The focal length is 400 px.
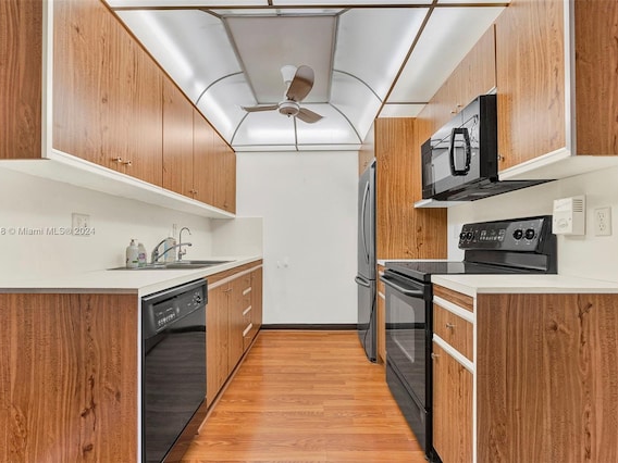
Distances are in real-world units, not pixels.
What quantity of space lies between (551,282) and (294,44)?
7.41ft

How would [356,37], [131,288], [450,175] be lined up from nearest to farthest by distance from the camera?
[131,288] < [450,175] < [356,37]

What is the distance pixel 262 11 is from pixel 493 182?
5.60 feet

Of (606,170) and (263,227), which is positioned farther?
(263,227)

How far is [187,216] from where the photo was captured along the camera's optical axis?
375 centimetres

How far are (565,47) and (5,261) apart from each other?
225cm

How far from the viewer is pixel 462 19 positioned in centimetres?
209

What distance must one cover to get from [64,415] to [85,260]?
901 mm

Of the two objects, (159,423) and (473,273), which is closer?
(159,423)

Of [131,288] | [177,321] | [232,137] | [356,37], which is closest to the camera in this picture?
[131,288]

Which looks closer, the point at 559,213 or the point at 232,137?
the point at 559,213

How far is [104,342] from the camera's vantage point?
4.70 ft

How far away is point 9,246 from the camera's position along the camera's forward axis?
5.27ft

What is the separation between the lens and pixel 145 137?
7.06 ft

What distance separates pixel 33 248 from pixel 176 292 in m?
0.65

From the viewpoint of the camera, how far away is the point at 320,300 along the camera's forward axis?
463cm

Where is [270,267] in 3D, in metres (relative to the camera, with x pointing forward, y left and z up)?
(4.66, 0.46, -0.43)

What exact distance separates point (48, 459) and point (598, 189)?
2.38 m

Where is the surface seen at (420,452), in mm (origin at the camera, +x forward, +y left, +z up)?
(2018, -567, -1127)

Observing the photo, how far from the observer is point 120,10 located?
200cm

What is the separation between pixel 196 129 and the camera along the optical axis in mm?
3059

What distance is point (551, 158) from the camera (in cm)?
147

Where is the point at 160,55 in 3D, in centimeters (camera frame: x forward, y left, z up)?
(272, 103, 122)
